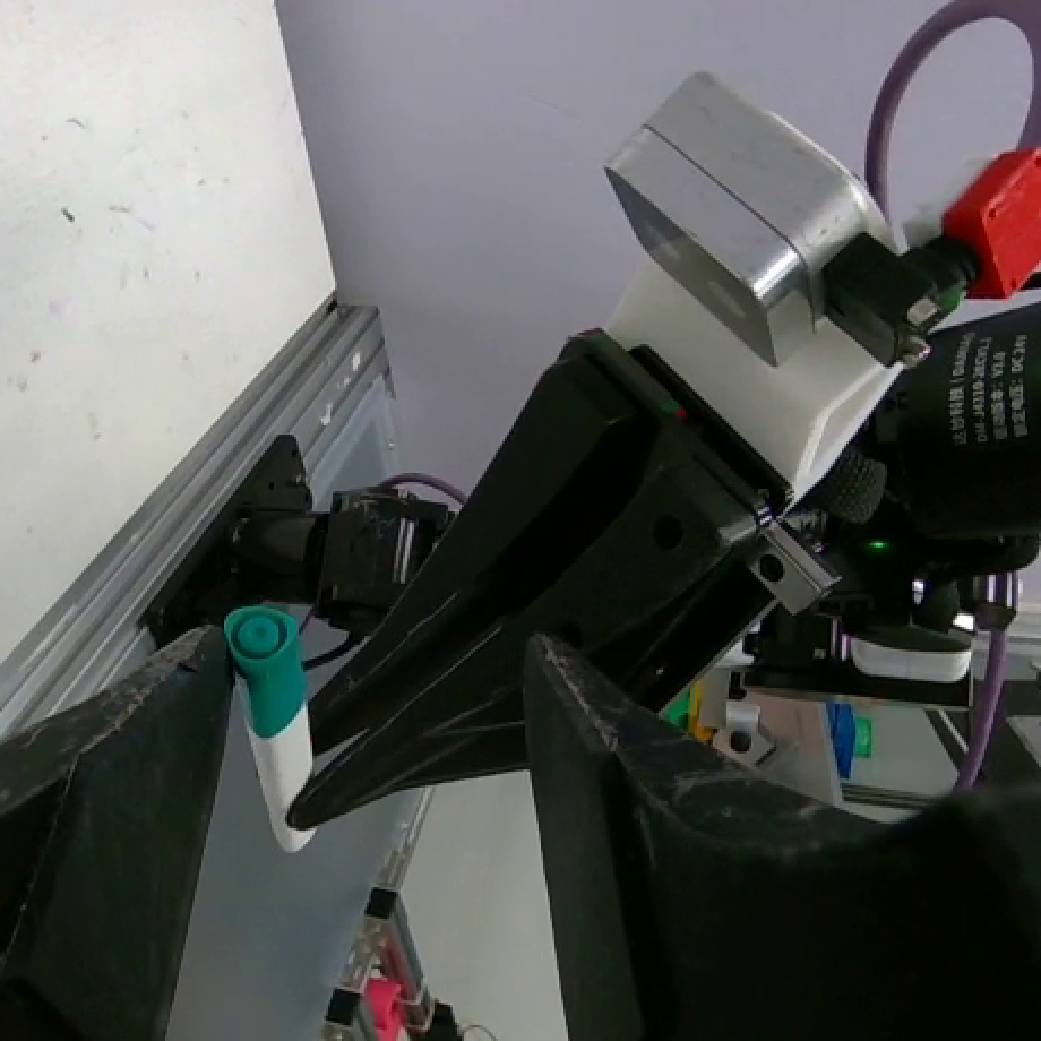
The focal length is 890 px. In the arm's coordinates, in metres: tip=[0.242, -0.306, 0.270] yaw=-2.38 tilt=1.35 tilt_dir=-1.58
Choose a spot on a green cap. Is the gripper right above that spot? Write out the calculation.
Green cap: pixel (265, 646)
Spot straight below the gripper: (295, 645)
Offset right in the image ≈ -0.008 m
Offset up in the image ≈ 0.001 m
Image right, in the arm's axes = (cos(yaw), sin(yaw)) = (cos(-2.38), sin(-2.38)) = (-0.724, -0.690)
Image up, in the arm's axes = (-sin(yaw), cos(yaw)) = (0.690, -0.724)
Move = offset right · image right + offset up · image up = -0.008 · (-0.724, -0.690) + 0.001 · (0.690, -0.724) = (0.006, 0.005) m
Target = tip + move = (0.242, -0.306) + (0.006, 0.005) = (0.248, -0.301) m
Length of the move = √(0.006² + 0.005²) = 0.008 m
Lined up (within 0.02 m)? 0.008 < 0.02, so yes
